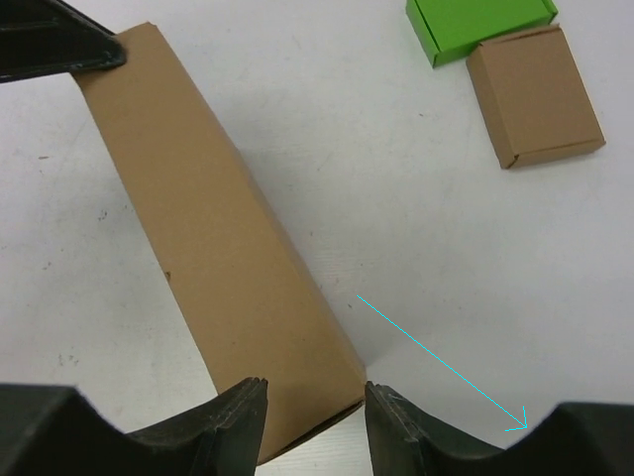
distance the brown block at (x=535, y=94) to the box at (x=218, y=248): 13.3in.
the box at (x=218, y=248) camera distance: 7.8in.
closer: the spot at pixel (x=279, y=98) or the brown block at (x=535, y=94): The brown block at (x=535, y=94).
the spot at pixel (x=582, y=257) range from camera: 13.9in.
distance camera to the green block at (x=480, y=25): 15.4in.
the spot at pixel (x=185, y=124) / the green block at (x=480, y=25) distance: 13.1in.
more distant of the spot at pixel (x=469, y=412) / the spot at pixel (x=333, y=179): The spot at pixel (x=333, y=179).
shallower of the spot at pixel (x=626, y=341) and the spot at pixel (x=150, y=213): The spot at pixel (x=150, y=213).
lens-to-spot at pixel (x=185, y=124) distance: 8.6in.
